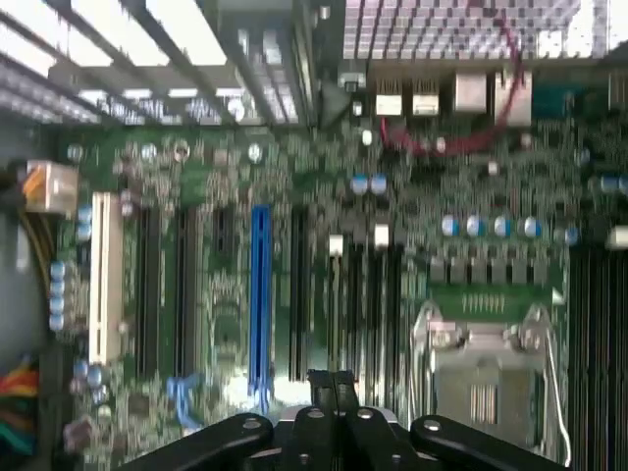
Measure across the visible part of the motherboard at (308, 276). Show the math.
Physical span: about 27.1 cm
Edges: (53, 280), (568, 272)
Span in pixels = sqrt((568 - 53)^2 + (280 - 272)^2) = 515 px
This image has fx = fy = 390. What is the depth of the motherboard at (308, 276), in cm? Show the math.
Distance = focal length * physical span / span in pixels = 390 * 27.1 / 515 = 20.5 cm
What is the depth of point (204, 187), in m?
0.21
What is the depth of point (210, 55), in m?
0.13
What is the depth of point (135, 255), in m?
0.21
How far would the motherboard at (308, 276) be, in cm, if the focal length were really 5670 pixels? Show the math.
Distance = focal length * physical span / span in pixels = 5670 * 27.1 / 515 = 298.4 cm
